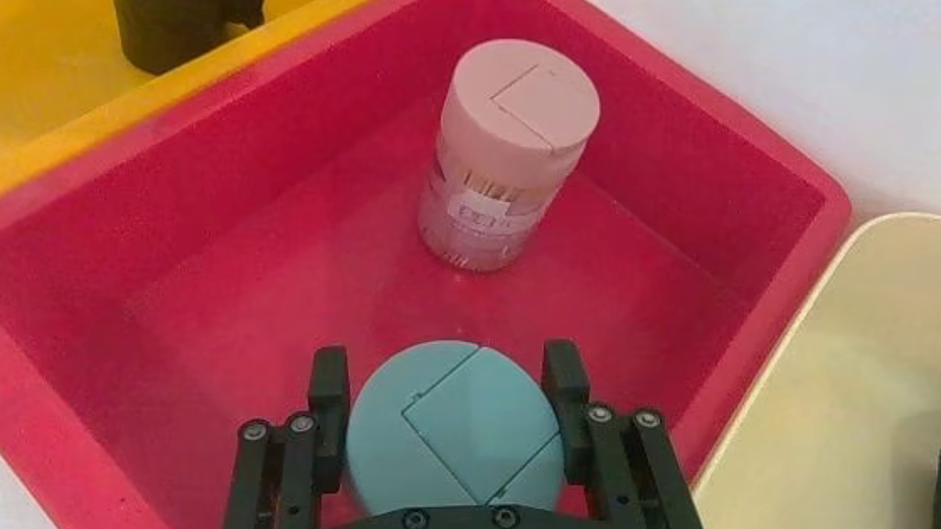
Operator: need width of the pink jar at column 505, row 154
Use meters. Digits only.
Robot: 0.044
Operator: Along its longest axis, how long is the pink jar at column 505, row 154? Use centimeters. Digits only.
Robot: 8.8
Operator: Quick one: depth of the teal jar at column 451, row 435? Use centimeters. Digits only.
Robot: 13.0
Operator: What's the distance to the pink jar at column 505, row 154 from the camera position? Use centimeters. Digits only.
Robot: 20.5
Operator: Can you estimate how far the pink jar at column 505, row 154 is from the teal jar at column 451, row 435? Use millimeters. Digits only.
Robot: 100
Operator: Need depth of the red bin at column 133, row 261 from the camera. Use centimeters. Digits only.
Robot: 22.1
